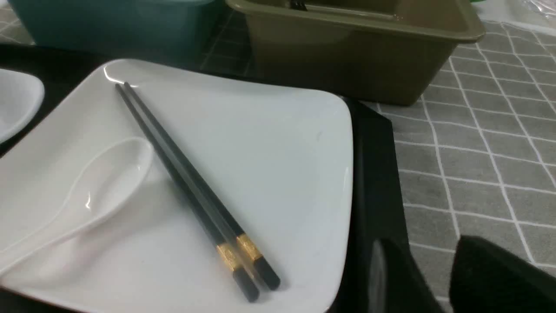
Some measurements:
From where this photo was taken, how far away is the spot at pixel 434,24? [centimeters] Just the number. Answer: 42.4
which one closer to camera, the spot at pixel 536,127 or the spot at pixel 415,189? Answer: spot at pixel 415,189
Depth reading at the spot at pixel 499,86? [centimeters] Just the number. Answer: 45.5
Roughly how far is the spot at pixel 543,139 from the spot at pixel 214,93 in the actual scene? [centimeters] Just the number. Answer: 32.3
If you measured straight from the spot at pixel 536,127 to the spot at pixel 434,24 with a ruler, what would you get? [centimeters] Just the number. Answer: 14.8
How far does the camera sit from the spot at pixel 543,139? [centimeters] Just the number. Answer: 38.7
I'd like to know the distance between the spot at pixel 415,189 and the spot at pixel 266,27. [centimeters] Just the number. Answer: 18.7
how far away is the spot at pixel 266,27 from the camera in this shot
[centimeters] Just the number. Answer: 34.5
